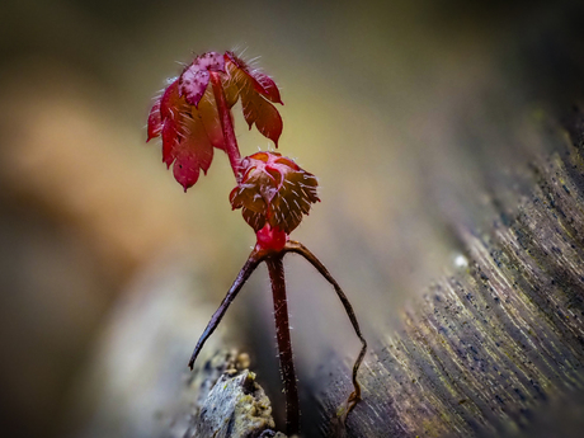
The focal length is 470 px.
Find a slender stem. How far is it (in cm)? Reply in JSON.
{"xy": [285, 342], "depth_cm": 4.1}
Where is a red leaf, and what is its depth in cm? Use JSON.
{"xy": [184, 137], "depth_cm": 3.9}
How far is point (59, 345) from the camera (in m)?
0.06
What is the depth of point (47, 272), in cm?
5.7
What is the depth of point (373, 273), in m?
0.06
